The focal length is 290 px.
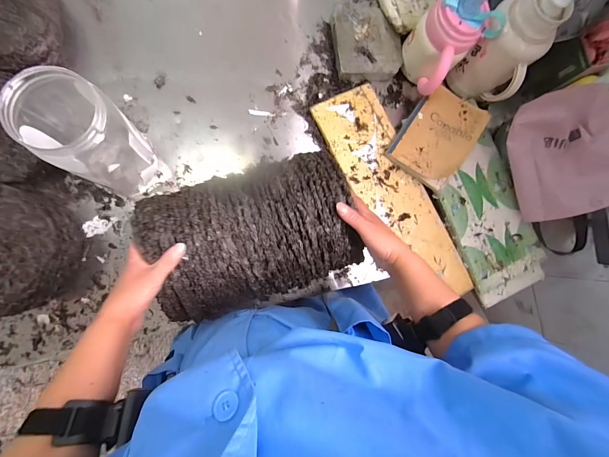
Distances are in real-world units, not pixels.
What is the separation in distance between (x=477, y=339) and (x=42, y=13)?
0.801 m

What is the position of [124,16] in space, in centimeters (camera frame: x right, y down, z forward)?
(-36.2, -42.7, 59.0)

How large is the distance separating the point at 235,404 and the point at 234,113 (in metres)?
0.541

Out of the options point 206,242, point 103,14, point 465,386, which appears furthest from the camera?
point 103,14

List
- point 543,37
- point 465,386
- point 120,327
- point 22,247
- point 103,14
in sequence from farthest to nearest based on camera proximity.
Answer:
point 103,14 > point 543,37 > point 22,247 > point 120,327 > point 465,386

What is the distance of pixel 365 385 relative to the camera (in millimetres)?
226

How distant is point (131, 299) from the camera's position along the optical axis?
0.339m

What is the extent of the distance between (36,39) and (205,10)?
0.997 feet

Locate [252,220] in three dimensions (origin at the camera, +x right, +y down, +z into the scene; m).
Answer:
(-0.070, -0.011, 0.396)

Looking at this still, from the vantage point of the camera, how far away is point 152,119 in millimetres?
575

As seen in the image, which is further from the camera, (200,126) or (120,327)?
(200,126)

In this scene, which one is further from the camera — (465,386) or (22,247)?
(22,247)

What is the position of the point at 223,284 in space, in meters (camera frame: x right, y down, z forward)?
(-0.110, 0.077, 0.400)

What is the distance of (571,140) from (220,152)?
2.304 ft

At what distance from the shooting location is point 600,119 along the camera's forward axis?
1.848ft

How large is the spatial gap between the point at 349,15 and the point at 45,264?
0.725m

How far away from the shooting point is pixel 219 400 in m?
0.222

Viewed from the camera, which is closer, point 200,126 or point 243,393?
point 243,393

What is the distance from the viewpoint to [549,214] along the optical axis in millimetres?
605

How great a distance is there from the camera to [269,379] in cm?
22.5

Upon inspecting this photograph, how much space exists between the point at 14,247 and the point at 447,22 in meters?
0.802

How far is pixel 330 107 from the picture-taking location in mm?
621

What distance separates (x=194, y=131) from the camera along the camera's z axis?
23.23 inches
